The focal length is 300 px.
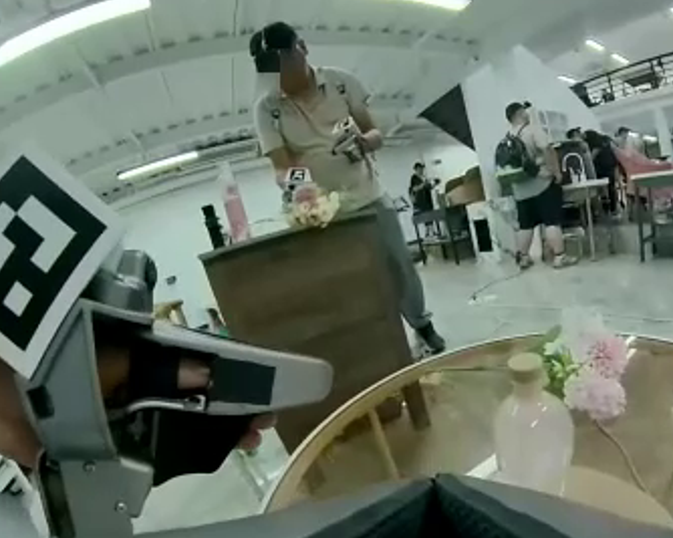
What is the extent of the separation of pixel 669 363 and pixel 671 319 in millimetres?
1299

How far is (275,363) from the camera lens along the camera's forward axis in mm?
155

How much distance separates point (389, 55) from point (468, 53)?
0.968 meters

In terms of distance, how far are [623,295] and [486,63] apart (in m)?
3.511

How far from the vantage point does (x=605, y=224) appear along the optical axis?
235.8 centimetres

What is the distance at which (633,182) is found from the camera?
176.6 cm

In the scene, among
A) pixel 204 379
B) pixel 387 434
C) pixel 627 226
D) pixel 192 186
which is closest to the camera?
pixel 204 379

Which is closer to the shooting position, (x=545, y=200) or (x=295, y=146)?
(x=295, y=146)

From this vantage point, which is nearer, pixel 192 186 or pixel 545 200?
pixel 545 200

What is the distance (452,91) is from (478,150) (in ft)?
3.634

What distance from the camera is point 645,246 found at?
6.545 ft

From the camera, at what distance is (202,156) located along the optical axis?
499.6 centimetres

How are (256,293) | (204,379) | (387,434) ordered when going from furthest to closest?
(256,293) → (387,434) → (204,379)

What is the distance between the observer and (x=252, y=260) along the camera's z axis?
77.8 centimetres

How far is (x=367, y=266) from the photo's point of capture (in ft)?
2.855

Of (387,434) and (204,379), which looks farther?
(387,434)

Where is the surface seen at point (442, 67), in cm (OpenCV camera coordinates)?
(126.4, -286.4, 385.0)

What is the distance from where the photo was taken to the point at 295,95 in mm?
1287

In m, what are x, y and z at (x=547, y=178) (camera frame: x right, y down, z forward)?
(1.798, -0.904, 2.306)

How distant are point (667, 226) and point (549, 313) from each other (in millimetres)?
1797

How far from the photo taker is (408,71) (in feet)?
13.280

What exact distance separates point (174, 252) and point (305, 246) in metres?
5.509

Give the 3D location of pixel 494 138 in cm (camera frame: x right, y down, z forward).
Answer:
(197.1, -184.2, 365.7)
